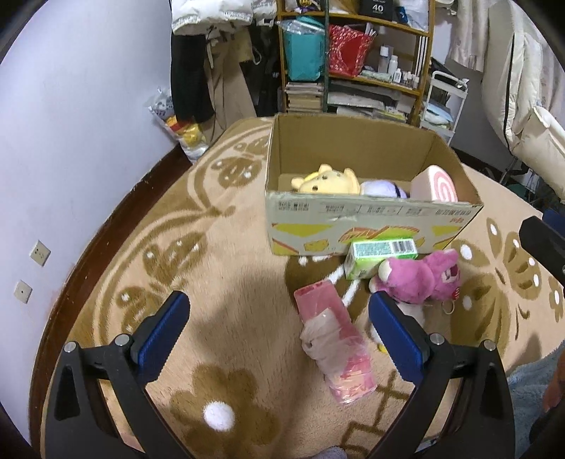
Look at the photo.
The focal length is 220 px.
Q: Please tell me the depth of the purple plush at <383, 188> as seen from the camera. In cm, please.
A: 25.3
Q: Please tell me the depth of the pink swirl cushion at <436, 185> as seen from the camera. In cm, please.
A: 20.8
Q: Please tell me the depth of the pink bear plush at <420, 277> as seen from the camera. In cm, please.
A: 17.5
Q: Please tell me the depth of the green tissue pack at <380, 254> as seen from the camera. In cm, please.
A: 20.5
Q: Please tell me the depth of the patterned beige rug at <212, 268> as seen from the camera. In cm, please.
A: 26.4
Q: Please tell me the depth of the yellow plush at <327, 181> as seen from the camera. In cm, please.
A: 26.2
